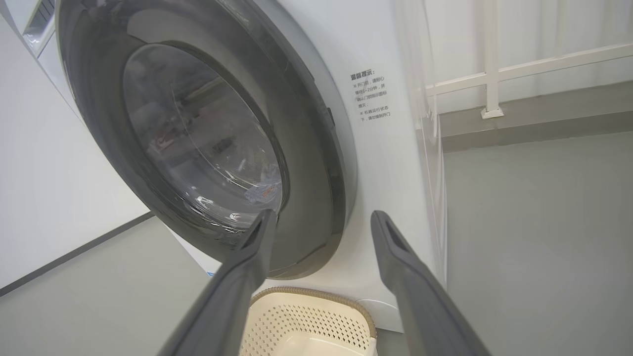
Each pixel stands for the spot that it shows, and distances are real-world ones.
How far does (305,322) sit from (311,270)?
10.07 inches

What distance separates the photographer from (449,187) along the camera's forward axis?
0.820 meters

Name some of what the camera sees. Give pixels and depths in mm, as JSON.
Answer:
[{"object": "white wall", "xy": [40, 207], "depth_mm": 1232}]

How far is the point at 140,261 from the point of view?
1.193 meters

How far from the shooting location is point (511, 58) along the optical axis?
2.937ft

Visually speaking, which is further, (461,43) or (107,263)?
(107,263)

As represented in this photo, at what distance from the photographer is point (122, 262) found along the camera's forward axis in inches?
49.01

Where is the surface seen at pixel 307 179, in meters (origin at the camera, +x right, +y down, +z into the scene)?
(-0.007, -0.020, 0.266)

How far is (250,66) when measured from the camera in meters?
0.215

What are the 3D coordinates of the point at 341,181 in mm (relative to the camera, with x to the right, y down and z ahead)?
(29, -16, 250)

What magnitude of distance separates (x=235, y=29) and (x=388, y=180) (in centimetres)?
20.8

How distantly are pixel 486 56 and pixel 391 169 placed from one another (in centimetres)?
97.6

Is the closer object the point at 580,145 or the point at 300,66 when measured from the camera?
the point at 300,66

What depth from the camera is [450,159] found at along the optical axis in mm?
953

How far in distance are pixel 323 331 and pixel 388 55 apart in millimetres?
545

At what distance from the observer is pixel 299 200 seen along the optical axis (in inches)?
11.71

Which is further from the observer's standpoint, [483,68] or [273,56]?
[483,68]

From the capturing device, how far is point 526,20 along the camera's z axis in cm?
81.5
